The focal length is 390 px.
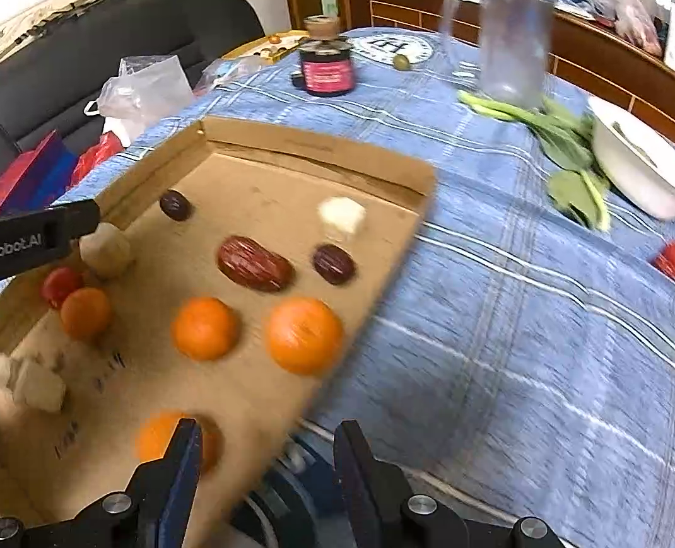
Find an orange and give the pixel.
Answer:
[158,439]

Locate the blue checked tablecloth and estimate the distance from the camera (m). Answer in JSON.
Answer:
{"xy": [524, 398], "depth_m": 0.178}

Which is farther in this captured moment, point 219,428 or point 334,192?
point 334,192

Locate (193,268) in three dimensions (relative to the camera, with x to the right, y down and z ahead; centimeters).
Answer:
(-9.0, -0.4, 23.3)

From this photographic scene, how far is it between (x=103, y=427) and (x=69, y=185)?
0.64 metres

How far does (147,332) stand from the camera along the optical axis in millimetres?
202

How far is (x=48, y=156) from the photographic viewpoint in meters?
0.57

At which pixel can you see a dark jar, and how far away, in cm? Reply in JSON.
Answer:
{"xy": [325, 67], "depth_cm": 37.0}

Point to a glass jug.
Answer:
[515, 45]

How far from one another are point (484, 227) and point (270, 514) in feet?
0.73

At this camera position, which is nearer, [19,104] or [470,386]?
[470,386]

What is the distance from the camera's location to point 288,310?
0.18 meters

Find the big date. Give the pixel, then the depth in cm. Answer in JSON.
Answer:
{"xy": [254, 264], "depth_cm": 20.7}

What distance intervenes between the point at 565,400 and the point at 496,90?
331 millimetres

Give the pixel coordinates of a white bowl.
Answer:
(647, 168)

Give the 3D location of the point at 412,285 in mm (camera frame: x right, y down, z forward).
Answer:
(45, 6, 227)

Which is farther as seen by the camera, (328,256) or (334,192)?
(334,192)

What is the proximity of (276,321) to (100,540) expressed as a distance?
12.8 cm

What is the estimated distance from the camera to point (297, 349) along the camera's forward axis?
0.17 metres

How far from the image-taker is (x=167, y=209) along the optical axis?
0.26 meters

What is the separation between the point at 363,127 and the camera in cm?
34.2

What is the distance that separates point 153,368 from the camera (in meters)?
0.19

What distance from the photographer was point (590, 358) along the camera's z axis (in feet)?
0.63
